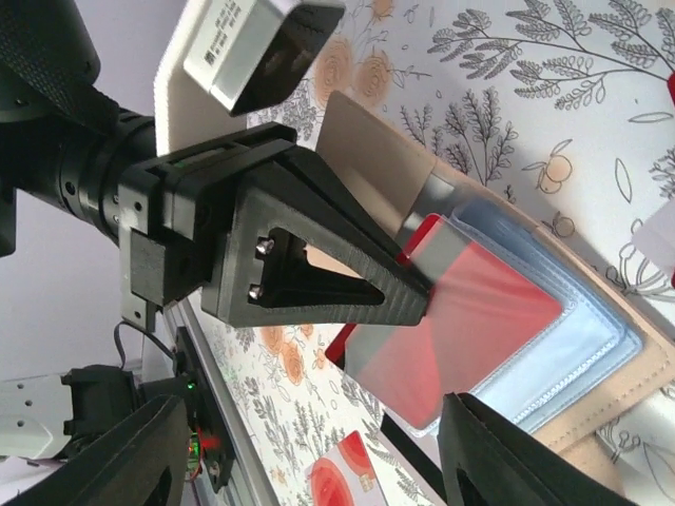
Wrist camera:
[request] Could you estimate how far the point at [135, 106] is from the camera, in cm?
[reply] 59.2 cm
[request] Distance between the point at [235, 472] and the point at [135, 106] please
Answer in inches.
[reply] 18.6 in
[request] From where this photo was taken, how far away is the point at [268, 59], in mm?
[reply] 139 mm
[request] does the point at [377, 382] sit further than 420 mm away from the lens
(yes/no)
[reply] no
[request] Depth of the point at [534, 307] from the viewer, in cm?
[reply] 15.4 cm
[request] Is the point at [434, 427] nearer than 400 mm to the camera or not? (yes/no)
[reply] yes
